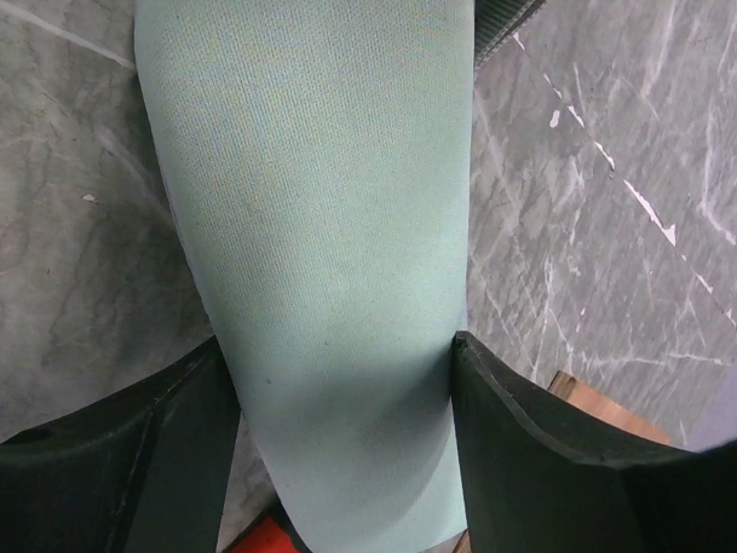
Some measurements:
What's the camera depth reading for the mint-green case @ x=304, y=172? Answer in a sentence. I'd estimate 3.8 inches.
Next: the point at x=138, y=32 or the point at x=275, y=431, which is closer to the camera? Answer in a sentence. It looks like the point at x=138, y=32 is nearer.
How far do you reckon the point at x=444, y=316 is from the point at x=508, y=257? Tell me briefly. Around 4.7 inches, point to point.
Work out how far the point at x=170, y=80 is from the camera's viewpoint. Answer in a sentence. That's 3.5 inches.
how far away is the point at x=171, y=405 from the camera in this shot
Tell me briefly. Depth: 3.7 inches.
If you measured from the camera, would the point at x=444, y=316 or the point at x=508, y=257 be closer? Answer in a sentence. That would be the point at x=444, y=316.
